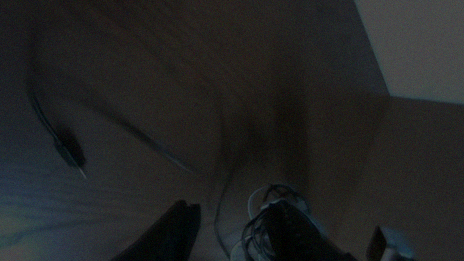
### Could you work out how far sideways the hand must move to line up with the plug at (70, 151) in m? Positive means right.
-0.156

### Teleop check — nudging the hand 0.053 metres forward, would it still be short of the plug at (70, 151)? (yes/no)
yes

